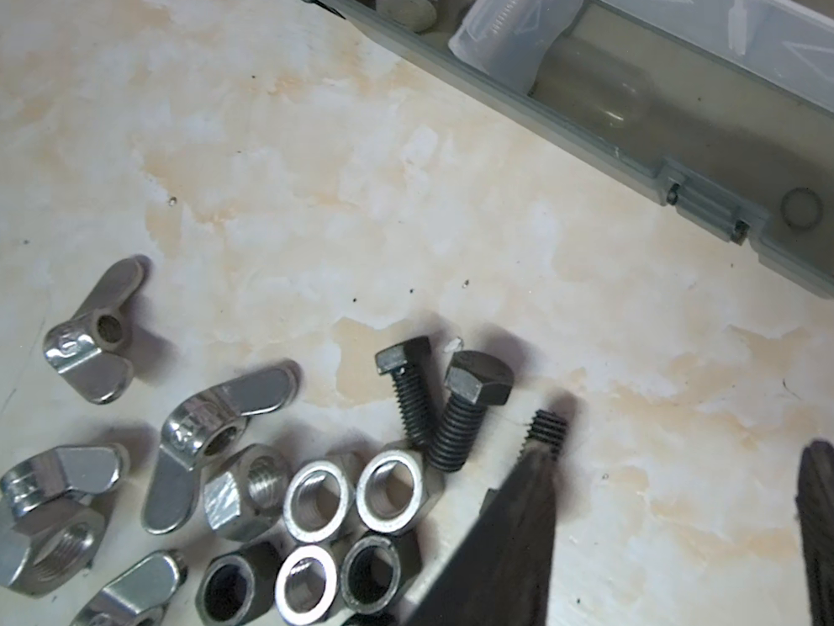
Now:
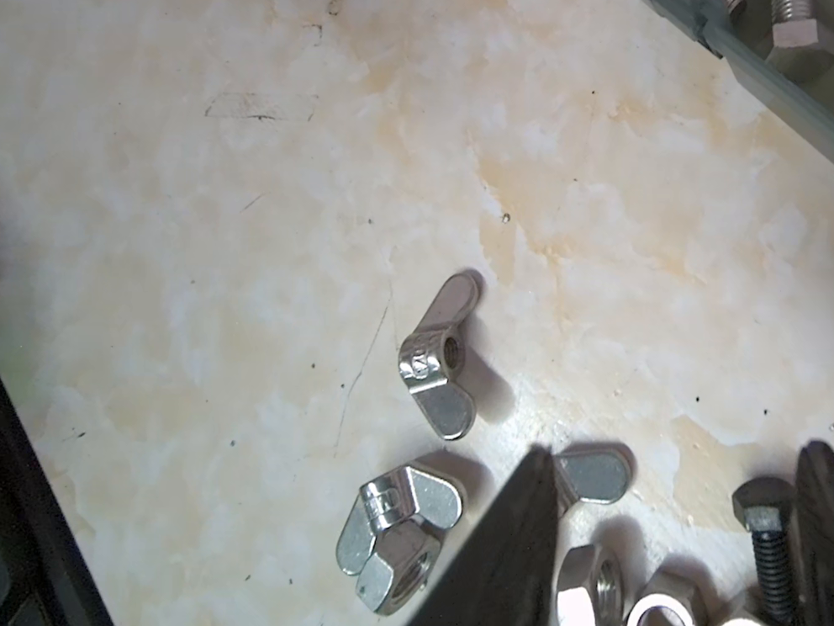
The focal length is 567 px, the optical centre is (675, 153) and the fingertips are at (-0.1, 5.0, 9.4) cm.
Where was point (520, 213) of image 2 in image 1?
[186, 193]
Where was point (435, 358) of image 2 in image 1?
[87, 335]
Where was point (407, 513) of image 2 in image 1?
[56, 491]
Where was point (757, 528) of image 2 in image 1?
[389, 369]
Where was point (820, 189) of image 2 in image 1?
[446, 108]
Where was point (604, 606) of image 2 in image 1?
[269, 496]
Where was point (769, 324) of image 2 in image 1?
[411, 221]
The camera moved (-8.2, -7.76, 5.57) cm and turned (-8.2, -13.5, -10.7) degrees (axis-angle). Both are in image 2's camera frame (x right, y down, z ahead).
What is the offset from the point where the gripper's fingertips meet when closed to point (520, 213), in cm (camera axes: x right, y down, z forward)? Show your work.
In image 1: (186, 193)
Lens distortion: small
With the camera's turn undone = (186, 193) rotated by (8.2, 13.5, 10.7) degrees = (387, 44)
Disparity in y = 44 − 213 = -169 px
Pixels from centre = 44 − 153 = -109 px
Depth = (focal length × move down − pixels from centre × move ahead) ÷ disparity = (567 × (-7.76) − (-109) × 5.57) ÷ (-169) = (-4399.92 − (-607.13)) ÷ (-169) = -3792.79 ÷ (-169) = 22.4 cm
Right of the camera ≈ -6.1 cm
Down from the camera ≈ 2.2 cm
From the fingertips = (right, down, depth) − fingertips = (-6.1, 2.2, 22.4) − (-0.1, 5.0, 9.4) = (-6.0, -2.8, 13.0) cm
Between the fingers? no
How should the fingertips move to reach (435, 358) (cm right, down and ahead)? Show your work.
In image 1: (87, 335)
Lens distortion: small
With the camera's turn undone = (87, 335) rotated by (8.2, 13.5, 10.7) degrees = (310, 147)
Disparity in y = 147 − 358 = -211 px
Pixels from centre = 147 − 153 = -6 px
Depth = (focal length × move down − pixels from centre × move ahead) ÷ disparity = (567 × (-7.76) − (-6) × 5.57) ÷ (-211) = (-4399.92 − (-33.42)) ÷ (-211) = -4366.5 ÷ (-211) = 20.7 cm
Right of the camera ≈ -8.8 cm
Down from the camera ≈ 7.0 cm
From the fingertips = (right, down, depth) − fingertips = (-8.8, 7.0, 20.7) − (-0.1, 5.0, 9.4) = (-8.7, 2.0, 11.3) cm
Between the fingers? no
